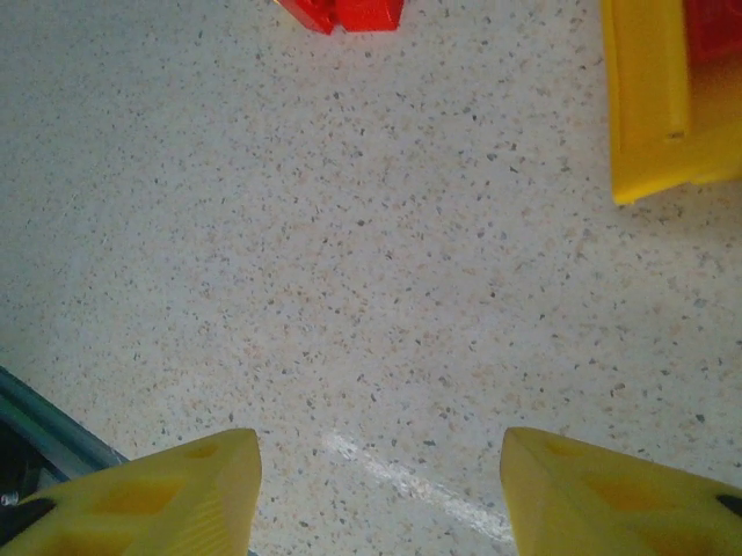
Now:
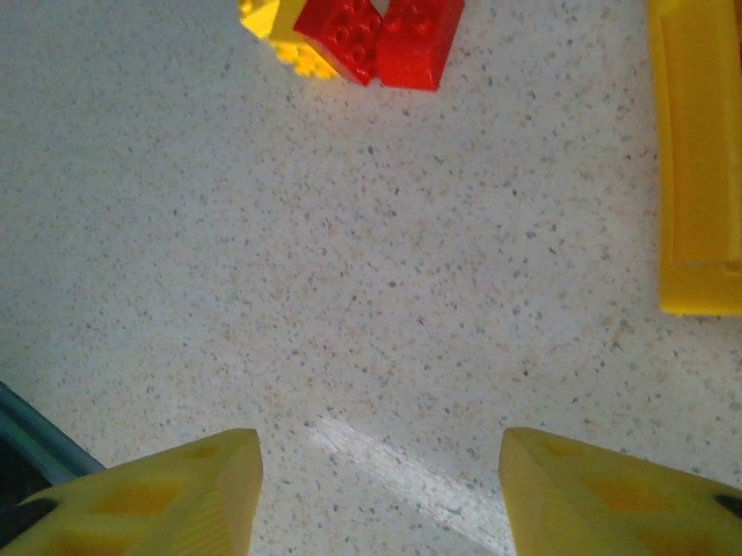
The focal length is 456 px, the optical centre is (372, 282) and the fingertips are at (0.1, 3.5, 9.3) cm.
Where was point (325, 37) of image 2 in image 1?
out of view
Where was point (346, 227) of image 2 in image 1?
[315, 173]
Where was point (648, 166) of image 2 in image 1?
[603, 73]
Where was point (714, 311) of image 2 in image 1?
[663, 185]
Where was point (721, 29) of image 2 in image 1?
out of view
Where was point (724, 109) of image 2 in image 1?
out of view
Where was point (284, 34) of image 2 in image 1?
out of view
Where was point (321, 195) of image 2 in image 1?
[291, 145]
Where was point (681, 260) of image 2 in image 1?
[627, 143]
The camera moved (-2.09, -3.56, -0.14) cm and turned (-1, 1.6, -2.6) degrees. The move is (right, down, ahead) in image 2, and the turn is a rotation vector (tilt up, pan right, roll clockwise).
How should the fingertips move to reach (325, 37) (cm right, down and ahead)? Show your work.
Match in image 1: out of view, so can't triangulate
Depth by eye ≈ 21.2 cm
Right of the camera = (x - centre x) × depth / focal length = (325 - 372) × 21.2 / 456 = -2.2 cm
Down from the camera = (y - centre y) × depth / focal length = (37 - 282) × 21.2 / 456 = -11.4 cm
From the fingertips = (right, down, depth) - fingertips = (-2.2, -11.4, 21.2) - (0.1, 3.5, 9.3) = (-2.3, -14.9, 11.9) cm
Between the fingers? no
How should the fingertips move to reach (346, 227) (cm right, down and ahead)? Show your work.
Match in image 1: (315, 173)
Lens distortion: small
Corrected for the turn = (315, 173) rotated by (1, -1.6, 2.6) degrees = (307, 161)
Disparity in y = 161 - 227 = -66 px
Pixels from centre = 161 - 282 = -121 px
Depth = (focal length × move down - pixels from centre × move ahead) / disparity = (456 × (-3.56) - (-121) × (-0.14)) / (-66) = (-1623.36 - 16.94) / (-66) = -1640.3 / (-66) = 24.9 cm
Right of the camera = (x - centre x) × depth / focal length = (346 - 372) × 24.9 / 456 = -1.4 cm
Down from the camera = (y - centre y) × depth / focal length = (227 - 282) × 24.9 / 456 = -3.0 cm
From the fingertips = (right, down, depth) - fingertips = (-1.4, -3.0, 24.9) - (0.1, 3.5, 9.3) = (-1.5, -6.5, 15.6) cm
Between the fingers? no
